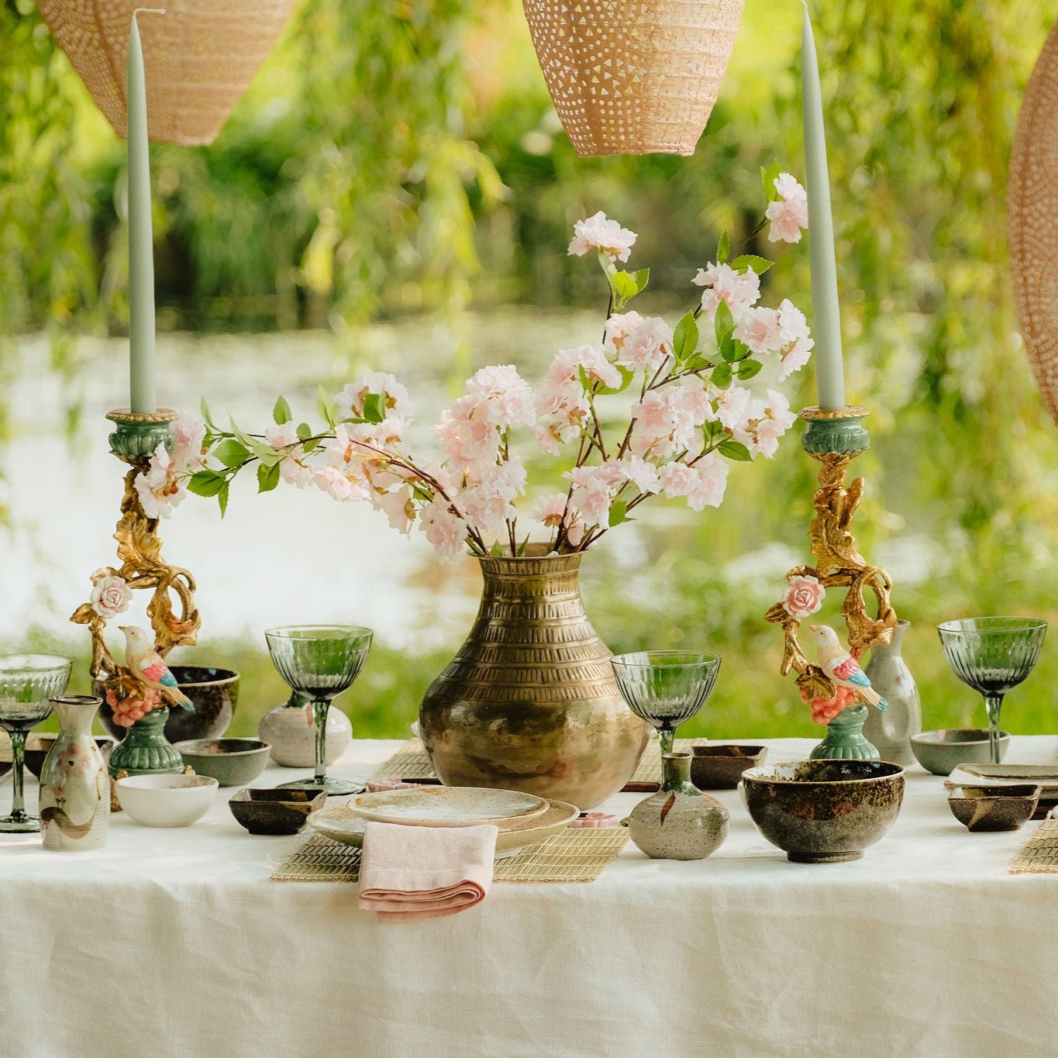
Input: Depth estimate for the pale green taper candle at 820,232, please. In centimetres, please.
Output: 181.2
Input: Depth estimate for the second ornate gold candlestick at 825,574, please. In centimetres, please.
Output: 183.9
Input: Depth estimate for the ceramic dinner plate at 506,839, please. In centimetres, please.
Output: 170.0
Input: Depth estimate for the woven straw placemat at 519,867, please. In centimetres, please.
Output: 169.7
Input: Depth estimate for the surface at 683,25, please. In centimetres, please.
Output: 188.2
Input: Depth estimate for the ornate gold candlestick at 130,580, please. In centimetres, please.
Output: 188.5
